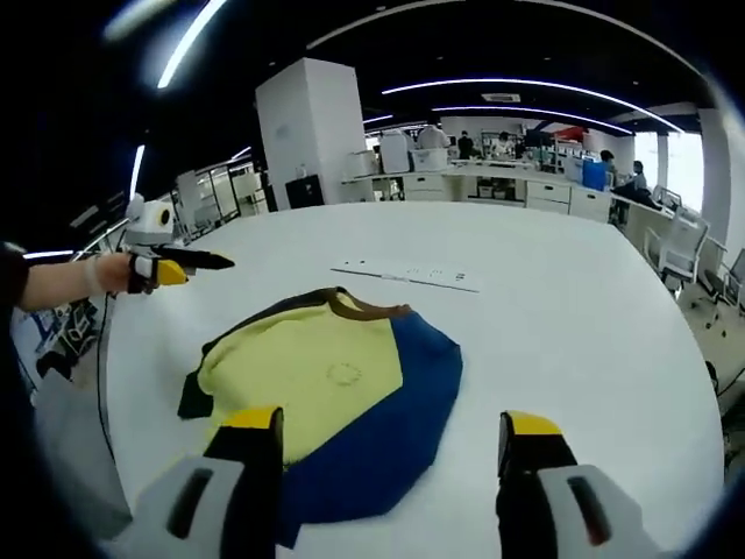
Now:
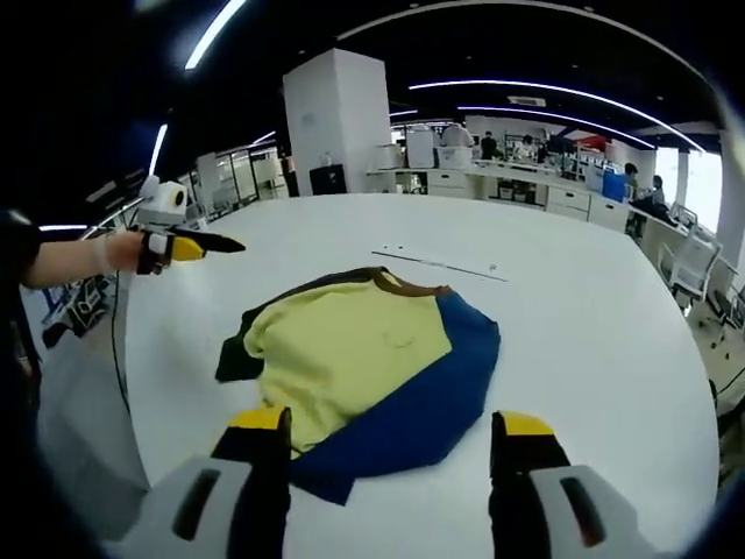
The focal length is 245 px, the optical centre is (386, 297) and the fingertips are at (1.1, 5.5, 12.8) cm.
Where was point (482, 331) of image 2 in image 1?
[442, 356]
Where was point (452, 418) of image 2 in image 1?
[406, 459]
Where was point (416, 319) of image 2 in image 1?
[368, 347]
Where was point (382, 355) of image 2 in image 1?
[326, 393]
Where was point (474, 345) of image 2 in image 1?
[432, 373]
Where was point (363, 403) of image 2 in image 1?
[303, 449]
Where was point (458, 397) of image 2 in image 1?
[412, 434]
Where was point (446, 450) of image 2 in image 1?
[396, 497]
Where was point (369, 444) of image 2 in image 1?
[312, 492]
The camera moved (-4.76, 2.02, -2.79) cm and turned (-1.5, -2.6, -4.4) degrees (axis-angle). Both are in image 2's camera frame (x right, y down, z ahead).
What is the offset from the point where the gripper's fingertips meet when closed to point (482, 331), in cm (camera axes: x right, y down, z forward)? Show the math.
In image 1: (442, 356)
Lens distortion: too large to triangulate
Depth ≈ 27.8 cm
Right of the camera ≈ 11.6 cm
Down from the camera ≈ 4.1 cm
From the fingertips = (right, down, depth) - fingertips = (11.6, 4.1, 27.8) - (1.1, 5.5, 12.8) = (10.5, -1.4, 15.0) cm
Between the fingers? no
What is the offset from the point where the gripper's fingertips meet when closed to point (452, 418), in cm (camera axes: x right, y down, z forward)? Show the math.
In image 1: (406, 459)
Lens distortion: too large to triangulate
Depth ≈ 17.9 cm
Right of the camera ≈ 5.4 cm
Down from the camera ≈ 10.0 cm
From the fingertips = (right, down, depth) - fingertips = (5.4, 10.0, 17.9) - (1.1, 5.5, 12.8) = (4.3, 4.5, 5.1) cm
Between the fingers? no
